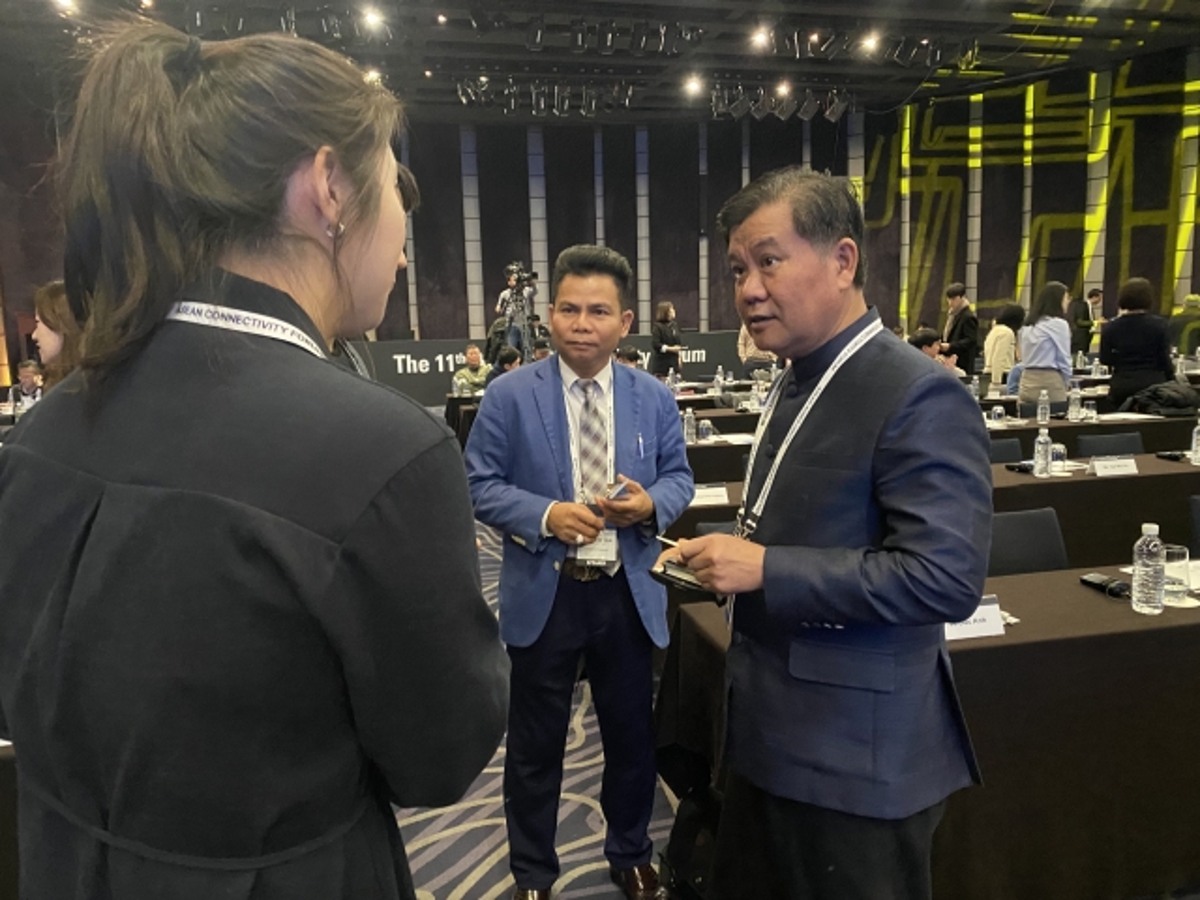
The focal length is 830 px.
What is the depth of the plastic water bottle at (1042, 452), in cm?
374.2
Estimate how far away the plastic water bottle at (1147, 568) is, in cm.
204.1
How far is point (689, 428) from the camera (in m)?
4.971
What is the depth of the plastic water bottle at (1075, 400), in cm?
521.7
